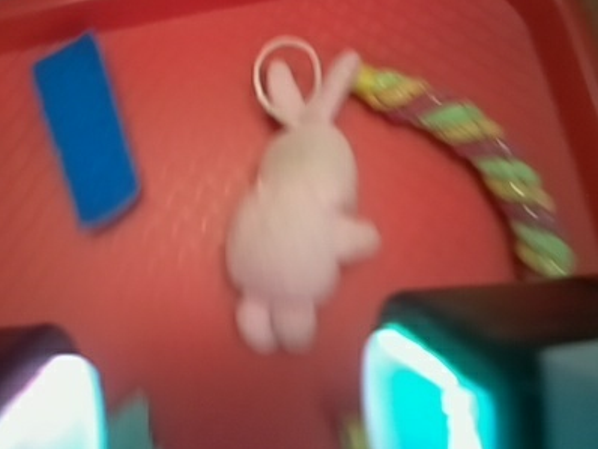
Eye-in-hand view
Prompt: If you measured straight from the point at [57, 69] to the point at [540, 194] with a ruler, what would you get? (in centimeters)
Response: 18.6 cm

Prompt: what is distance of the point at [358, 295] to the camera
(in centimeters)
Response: 19.0 cm

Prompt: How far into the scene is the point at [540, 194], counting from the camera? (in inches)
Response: 7.4 in

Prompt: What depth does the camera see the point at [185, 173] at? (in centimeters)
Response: 18.7 cm

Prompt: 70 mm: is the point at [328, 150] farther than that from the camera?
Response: Yes

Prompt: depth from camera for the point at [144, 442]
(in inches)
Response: 6.8 in

